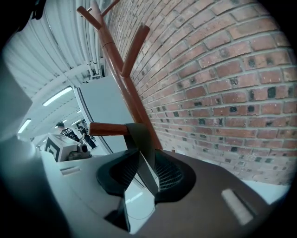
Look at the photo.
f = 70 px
- Let's figure out how wide the peg at column 107, row 129 is. [millimeters] Reply in plain English.
- Looks like 16mm.
- Quick one: depth of the peg at column 107, row 129 (millimeters)? Reply in plain English.
- Maybe 82mm.
